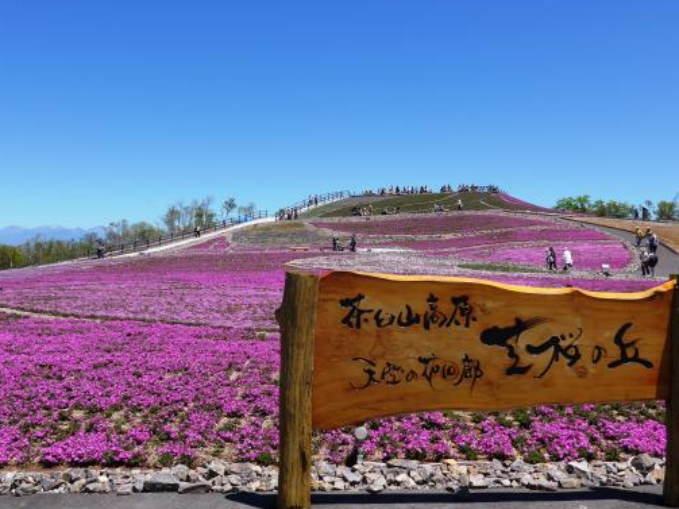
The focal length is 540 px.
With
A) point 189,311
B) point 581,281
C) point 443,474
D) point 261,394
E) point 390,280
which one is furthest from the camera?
point 581,281

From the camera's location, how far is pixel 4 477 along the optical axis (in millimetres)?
6976

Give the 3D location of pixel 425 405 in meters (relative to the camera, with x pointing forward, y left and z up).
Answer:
(6.54, -1.01, -1.78)

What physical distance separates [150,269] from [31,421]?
39.0 m

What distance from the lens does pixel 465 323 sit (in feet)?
21.4

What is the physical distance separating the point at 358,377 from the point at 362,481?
6.15 feet

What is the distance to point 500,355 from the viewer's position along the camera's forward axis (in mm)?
6622

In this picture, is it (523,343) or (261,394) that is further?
(261,394)

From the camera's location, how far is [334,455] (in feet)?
27.2

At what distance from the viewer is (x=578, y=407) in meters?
10.9

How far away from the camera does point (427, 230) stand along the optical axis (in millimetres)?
74560

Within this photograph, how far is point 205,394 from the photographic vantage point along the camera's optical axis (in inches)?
446

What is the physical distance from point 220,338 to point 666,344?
13.5 metres

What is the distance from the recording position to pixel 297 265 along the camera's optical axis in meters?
44.8

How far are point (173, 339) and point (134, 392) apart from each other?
577 cm

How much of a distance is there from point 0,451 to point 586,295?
865 cm

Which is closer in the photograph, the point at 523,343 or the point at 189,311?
the point at 523,343

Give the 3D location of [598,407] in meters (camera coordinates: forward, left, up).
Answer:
(11.03, -5.03, -2.97)

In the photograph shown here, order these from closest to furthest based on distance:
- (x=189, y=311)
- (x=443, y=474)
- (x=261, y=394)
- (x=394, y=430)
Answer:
(x=443, y=474) → (x=394, y=430) → (x=261, y=394) → (x=189, y=311)

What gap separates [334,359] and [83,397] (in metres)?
7.28

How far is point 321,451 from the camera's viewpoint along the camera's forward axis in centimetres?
848

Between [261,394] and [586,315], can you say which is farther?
[261,394]

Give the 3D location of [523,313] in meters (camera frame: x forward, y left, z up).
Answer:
(6.62, -2.17, -0.70)
